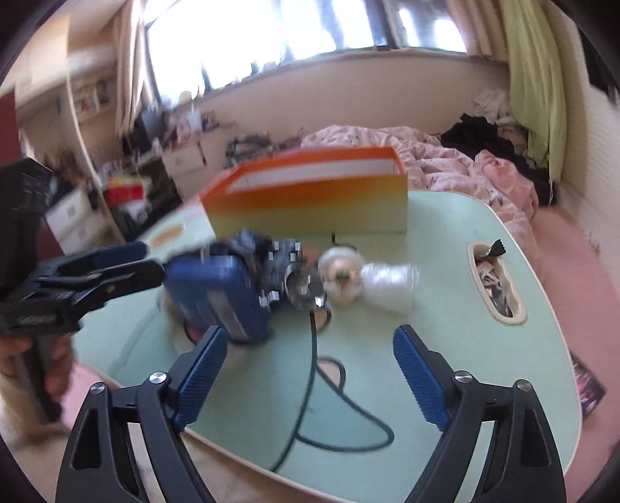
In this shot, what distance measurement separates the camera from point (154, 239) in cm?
37.3

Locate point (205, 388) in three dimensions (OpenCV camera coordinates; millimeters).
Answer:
(-40, 49, 78)

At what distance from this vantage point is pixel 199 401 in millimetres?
70

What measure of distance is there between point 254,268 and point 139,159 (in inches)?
77.85

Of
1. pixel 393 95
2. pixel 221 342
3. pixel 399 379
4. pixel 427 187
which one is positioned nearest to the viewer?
pixel 221 342

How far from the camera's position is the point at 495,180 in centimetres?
47.3

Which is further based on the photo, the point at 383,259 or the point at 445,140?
the point at 445,140

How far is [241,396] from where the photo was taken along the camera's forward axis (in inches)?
5.33

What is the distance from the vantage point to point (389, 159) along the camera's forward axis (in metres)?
0.302

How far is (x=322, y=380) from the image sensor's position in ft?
0.452

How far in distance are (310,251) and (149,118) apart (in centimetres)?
207.2

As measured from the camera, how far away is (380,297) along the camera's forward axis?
6.14 inches

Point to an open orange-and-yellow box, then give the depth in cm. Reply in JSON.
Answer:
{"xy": [310, 205], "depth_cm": 24.2}

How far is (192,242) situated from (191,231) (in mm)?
45

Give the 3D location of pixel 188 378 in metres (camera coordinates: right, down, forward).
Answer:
(-0.042, 0.040, 0.068)

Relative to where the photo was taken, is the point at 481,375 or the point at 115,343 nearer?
the point at 481,375

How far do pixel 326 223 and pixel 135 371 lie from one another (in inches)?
9.58

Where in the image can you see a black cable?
(314, 349)

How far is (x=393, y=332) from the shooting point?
15.4cm

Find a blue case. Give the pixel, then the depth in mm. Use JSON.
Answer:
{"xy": [217, 294], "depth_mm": 132}

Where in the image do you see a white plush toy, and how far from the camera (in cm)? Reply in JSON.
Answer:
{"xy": [349, 279], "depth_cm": 16.5}

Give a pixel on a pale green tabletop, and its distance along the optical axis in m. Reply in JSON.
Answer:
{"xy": [446, 310], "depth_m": 0.157}
